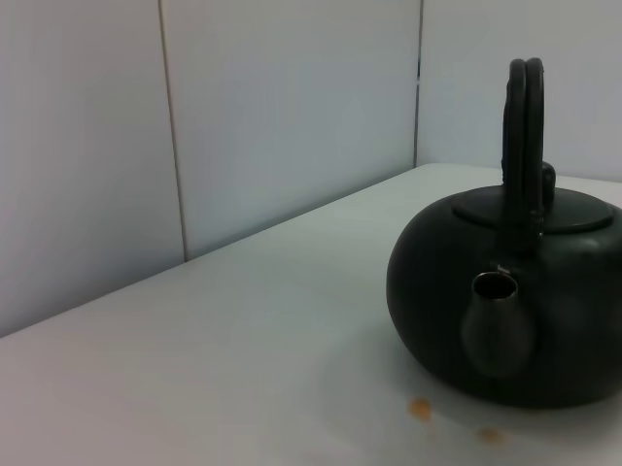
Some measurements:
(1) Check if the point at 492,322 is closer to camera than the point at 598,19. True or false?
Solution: true
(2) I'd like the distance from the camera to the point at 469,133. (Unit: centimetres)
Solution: 75.2 centimetres
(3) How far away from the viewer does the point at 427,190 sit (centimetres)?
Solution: 66.8 centimetres
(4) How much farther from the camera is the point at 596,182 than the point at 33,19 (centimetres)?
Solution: 31.9 centimetres
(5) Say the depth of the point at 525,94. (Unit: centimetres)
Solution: 24.9 centimetres
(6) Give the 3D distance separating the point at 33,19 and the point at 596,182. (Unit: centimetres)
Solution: 58.9 centimetres
